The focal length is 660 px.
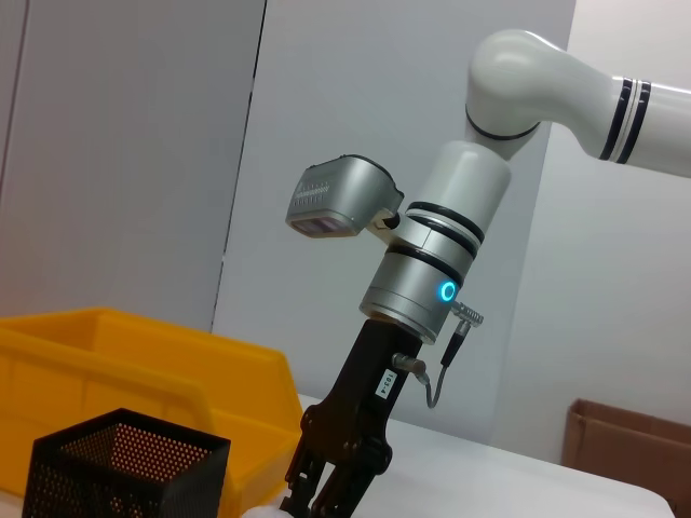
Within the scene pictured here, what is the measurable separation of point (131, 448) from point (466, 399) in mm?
551

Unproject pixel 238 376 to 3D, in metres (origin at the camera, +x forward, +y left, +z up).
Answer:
(0.549, 0.084, -0.095)

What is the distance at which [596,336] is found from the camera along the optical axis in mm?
2534

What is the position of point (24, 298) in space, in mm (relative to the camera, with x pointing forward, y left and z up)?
(578, 273, -31)

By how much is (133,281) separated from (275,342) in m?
0.247

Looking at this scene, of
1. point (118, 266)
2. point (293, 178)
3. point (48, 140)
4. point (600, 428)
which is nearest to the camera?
point (48, 140)

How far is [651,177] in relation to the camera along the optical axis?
8.055 ft

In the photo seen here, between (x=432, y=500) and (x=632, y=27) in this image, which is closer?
(x=432, y=500)

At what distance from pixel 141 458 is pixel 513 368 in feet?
7.815

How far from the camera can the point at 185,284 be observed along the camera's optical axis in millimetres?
835

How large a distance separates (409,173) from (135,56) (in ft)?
1.217

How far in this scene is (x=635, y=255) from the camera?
249.0cm

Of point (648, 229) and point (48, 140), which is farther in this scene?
point (648, 229)

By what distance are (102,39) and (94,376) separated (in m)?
0.340

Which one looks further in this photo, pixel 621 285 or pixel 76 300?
pixel 621 285

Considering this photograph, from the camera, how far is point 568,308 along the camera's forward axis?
2547mm

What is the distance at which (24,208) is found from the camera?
560mm

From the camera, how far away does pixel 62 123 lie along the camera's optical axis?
586 millimetres

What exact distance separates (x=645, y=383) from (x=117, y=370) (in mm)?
2488

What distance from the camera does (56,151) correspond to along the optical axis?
0.584 meters

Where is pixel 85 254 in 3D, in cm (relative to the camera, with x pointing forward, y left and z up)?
(64.3, 24.5, 0.8)

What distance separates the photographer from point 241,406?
0.548 meters

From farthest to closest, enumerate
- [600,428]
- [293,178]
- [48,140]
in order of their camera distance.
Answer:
[600,428] → [293,178] → [48,140]
